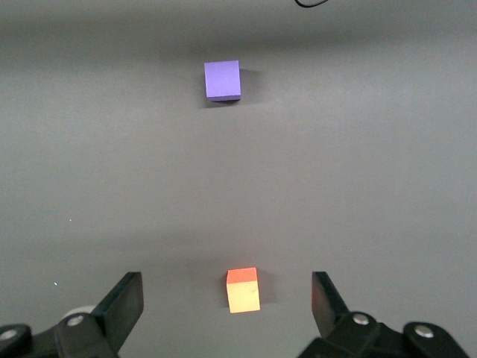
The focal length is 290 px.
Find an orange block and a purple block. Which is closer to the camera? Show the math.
Orange block: pixel (243, 291), depth ≈ 56.6 cm
Purple block: pixel (223, 80), depth ≈ 51.1 cm
Depths: 51.1 < 56.6
Answer: purple block
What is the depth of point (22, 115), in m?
0.580
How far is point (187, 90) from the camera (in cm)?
57.0
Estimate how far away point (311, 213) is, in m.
0.601
